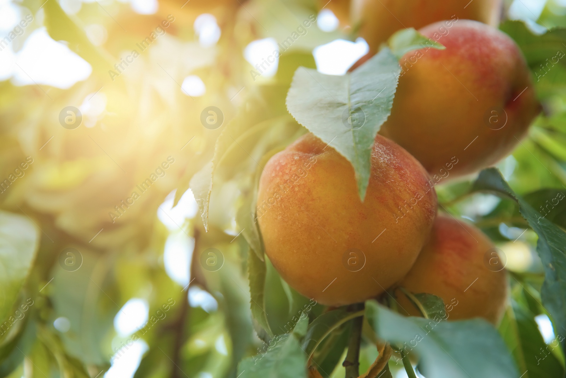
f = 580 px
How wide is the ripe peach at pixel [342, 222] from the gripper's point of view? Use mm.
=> about 72 mm
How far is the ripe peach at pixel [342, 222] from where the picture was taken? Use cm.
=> about 23.2 cm
